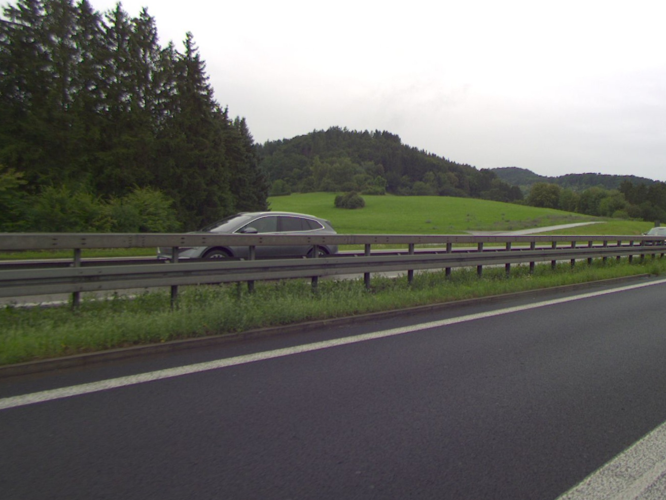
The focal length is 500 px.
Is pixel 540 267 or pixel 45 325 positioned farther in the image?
pixel 540 267

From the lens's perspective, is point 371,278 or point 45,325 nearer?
point 45,325

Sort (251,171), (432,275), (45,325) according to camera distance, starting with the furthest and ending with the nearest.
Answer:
(251,171), (432,275), (45,325)

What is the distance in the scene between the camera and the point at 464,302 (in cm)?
1023

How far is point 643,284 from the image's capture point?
1361 cm

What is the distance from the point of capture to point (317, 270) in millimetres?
9072

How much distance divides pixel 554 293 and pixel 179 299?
8358mm

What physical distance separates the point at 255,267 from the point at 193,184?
39129mm

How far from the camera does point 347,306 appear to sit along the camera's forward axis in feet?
27.7

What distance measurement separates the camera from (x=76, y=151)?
43.5 m

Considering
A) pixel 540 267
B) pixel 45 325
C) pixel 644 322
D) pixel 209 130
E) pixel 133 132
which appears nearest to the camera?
pixel 45 325

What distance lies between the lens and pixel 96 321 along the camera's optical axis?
22.7 ft

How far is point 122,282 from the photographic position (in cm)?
706

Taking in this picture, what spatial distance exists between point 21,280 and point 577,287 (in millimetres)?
12577

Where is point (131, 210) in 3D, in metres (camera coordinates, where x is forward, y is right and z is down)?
(34.54, -13.35, -2.53)

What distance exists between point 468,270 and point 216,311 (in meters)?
7.60

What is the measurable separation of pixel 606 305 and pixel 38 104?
46.9 m

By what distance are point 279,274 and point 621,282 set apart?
1079cm

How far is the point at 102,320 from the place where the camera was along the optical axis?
6.77 m

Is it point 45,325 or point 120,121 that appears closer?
point 45,325

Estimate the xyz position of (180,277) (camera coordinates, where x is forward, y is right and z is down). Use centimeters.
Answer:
(755, -221, 38)

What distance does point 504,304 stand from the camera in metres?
9.86

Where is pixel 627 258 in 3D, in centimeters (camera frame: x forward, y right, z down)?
(1807, 1100, 30)
